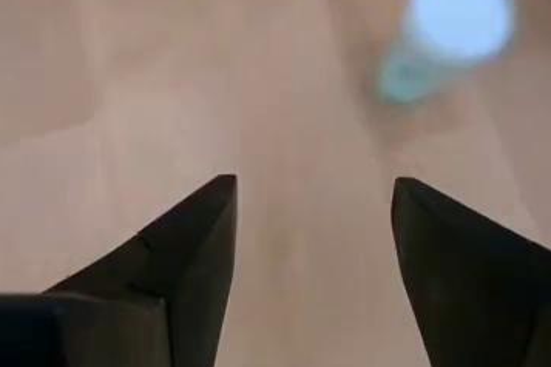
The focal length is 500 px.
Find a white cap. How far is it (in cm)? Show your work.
Location: (460, 8)
Opposite edges: (410, 4), (513, 26)
Apparent size = √((513 − 410)² + (26 − 4)²) = 105 px
Actual size ≈ 2.7 cm
Distance = focal length × actual size ÷ apparent size = 500 × 2.7 ÷ 105 = 12.9 cm
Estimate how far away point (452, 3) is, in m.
0.132
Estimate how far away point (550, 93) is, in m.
0.191
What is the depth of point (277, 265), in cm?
17.8
